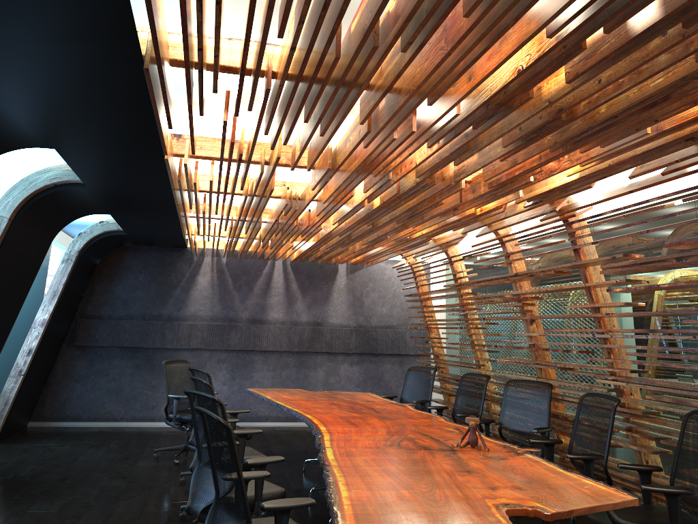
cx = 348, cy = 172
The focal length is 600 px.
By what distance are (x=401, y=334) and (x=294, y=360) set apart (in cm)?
211

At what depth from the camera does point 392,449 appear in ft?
14.9

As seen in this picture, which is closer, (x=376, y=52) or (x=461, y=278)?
(x=376, y=52)

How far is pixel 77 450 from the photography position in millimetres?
8075

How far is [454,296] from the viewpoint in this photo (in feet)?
28.0

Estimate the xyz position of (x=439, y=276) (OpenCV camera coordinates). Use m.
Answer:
(1.32, 1.53, 8.75)

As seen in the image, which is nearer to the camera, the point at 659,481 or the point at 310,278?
the point at 659,481

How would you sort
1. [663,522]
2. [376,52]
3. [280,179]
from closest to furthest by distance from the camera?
[376,52] → [663,522] → [280,179]

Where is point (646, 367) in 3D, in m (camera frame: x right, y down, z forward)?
(3.15, 2.06, 6.33)

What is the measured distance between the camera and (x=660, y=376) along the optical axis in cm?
612

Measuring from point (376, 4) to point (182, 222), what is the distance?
5.68 metres

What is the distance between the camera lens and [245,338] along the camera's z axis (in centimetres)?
1087

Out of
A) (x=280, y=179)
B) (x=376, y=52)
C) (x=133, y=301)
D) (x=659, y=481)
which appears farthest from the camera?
(x=133, y=301)

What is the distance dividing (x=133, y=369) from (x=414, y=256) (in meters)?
5.28

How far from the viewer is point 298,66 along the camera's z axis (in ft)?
9.80

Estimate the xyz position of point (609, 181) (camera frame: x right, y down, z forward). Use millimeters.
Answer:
(3076, 113, 7070)

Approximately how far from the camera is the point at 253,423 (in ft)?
34.7

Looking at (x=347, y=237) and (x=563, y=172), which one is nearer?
(x=563, y=172)

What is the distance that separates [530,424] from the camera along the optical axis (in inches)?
245

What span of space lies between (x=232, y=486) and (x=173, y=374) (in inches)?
210

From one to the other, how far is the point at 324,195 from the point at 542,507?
3475mm

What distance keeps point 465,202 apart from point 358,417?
2.49 m

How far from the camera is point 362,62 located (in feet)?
9.40
